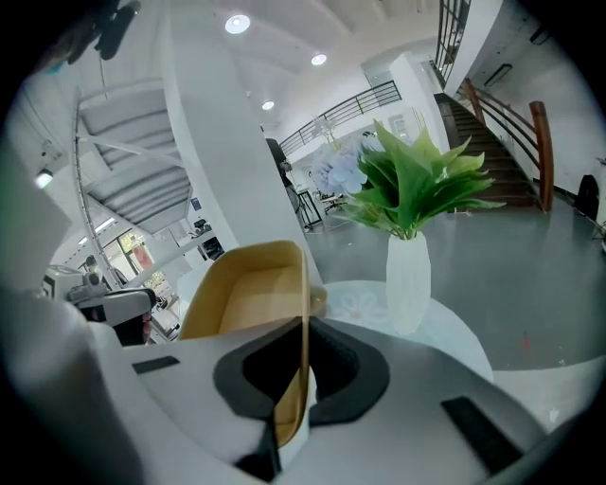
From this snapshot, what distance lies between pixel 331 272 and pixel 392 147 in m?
1.414

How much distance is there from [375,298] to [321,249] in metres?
1.622

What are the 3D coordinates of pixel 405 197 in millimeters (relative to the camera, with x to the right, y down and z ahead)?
(83, -39, 102)

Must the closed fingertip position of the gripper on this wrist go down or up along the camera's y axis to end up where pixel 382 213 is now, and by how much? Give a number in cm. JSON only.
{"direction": "up", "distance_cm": 8.7}

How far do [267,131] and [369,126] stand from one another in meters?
3.768

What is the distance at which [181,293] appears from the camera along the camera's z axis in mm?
1125

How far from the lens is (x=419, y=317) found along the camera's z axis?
0.195 m

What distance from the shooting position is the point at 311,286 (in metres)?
0.408

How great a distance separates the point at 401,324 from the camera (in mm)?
222

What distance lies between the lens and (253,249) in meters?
0.157

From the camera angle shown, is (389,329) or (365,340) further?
(389,329)

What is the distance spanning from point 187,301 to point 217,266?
4.071ft

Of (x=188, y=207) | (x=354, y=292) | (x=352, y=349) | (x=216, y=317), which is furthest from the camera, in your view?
(x=188, y=207)

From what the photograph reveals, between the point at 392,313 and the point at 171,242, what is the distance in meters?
4.675

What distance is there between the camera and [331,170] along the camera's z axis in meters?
0.150

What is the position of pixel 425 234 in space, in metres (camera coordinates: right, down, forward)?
(1.239, -0.106, 1.219)

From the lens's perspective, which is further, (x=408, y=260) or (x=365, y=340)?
(x=408, y=260)

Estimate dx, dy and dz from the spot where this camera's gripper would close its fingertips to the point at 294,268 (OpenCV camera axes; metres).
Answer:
(-0.005, -0.025, 0.060)

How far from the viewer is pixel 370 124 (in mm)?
3245

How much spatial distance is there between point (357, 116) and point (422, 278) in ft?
17.044

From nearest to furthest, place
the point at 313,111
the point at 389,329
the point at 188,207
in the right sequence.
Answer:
the point at 389,329
the point at 188,207
the point at 313,111

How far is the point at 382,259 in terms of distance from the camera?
1.295 meters

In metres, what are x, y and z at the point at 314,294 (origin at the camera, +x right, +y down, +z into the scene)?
(0.026, 0.137, 0.383)

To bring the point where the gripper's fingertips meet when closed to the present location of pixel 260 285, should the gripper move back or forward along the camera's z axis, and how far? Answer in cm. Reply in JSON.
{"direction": "forward", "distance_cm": 5.5}

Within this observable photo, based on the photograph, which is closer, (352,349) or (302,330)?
(352,349)

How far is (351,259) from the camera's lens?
59.20 inches

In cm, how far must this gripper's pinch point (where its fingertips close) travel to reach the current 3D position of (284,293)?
4.9
